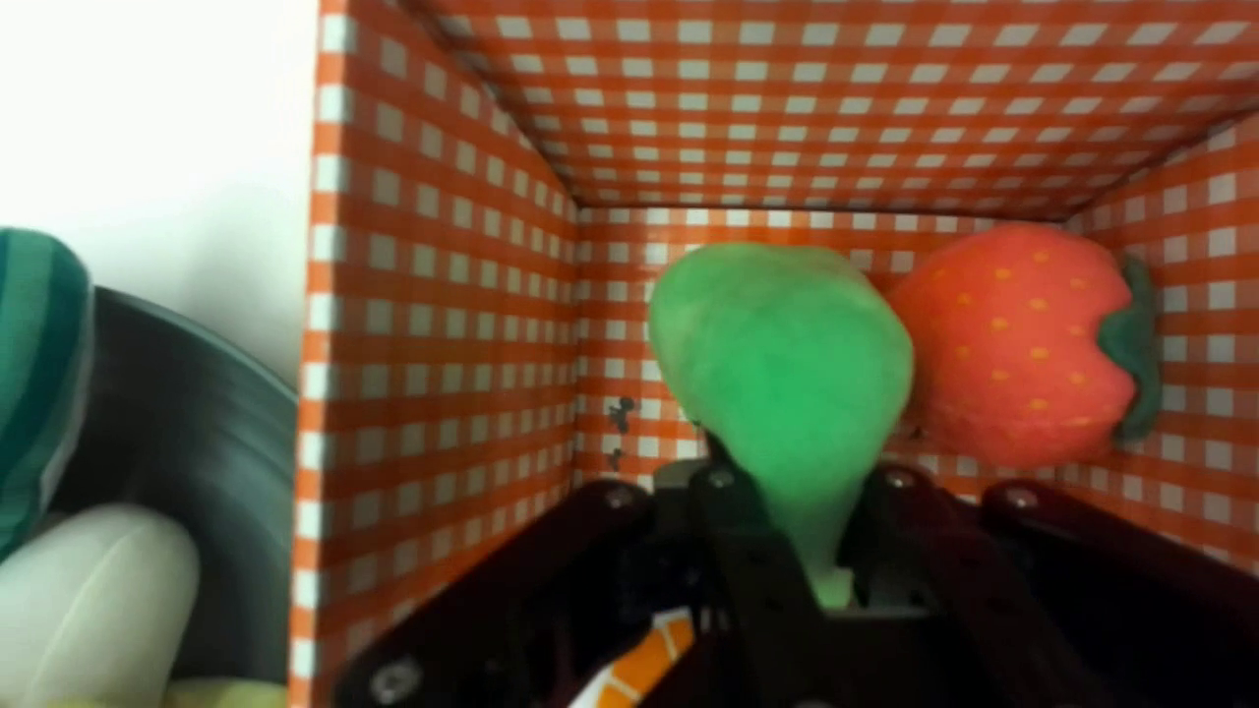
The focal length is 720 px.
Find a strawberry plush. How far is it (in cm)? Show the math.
Location: (1022, 354)
Opposite edges: (1002, 226), (1066, 463)
Size in the image = sqrt((1066 - 1002)^2 + (463 - 226)^2) = 245 px
True size ≈ 5.1 cm
Distance = focal length * true size / size in the image = 720 * 5.1 / 245 = 15.0 cm
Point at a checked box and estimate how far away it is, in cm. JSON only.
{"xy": [433, 394], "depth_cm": 13.6}
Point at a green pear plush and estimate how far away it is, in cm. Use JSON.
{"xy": [787, 343], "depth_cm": 13.1}
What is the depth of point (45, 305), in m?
0.164
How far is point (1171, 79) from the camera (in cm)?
12.4
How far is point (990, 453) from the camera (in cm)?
15.4
